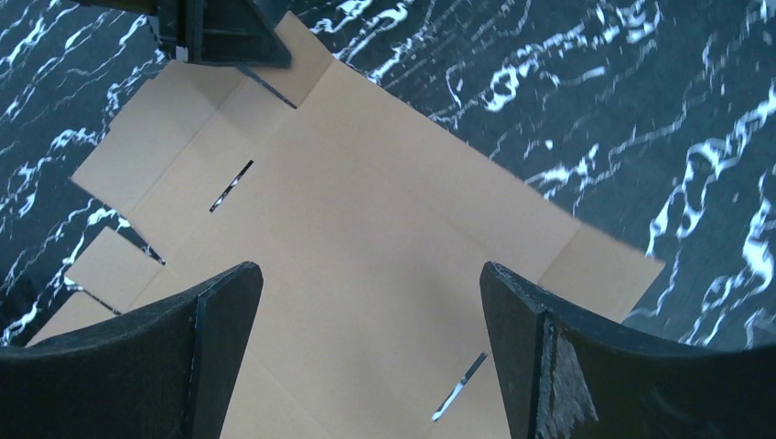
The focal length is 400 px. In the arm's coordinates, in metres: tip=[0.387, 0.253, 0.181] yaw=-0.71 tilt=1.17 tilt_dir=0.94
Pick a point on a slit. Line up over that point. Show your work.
Slit: at (219, 200)
Going straight down, the gripper lands at: (419, 306)
Offset right in the picture ≈ -0.178 m
Offset up in the picture ≈ 0.099 m
Picture right, in the arm's axes = (cos(yaw), sin(yaw)) = (cos(-0.71), sin(-0.71)) = (0.758, -0.652)
Picture up, in the arm's axes = (-sin(yaw), cos(yaw)) = (0.652, 0.758)
Move = offset right × picture right + offset up × picture up = -0.178 × (0.758, -0.652) + 0.099 × (0.652, 0.758) = (-0.070, 0.191) m
Target = tip + move = (0.387, 0.253) + (-0.070, 0.191) = (0.317, 0.444) m
Distance to move = √((-0.070)² + 0.191²) = 0.203 m
Lined up already (within 0.02 m)? 0.203 ≥ 0.02, so no
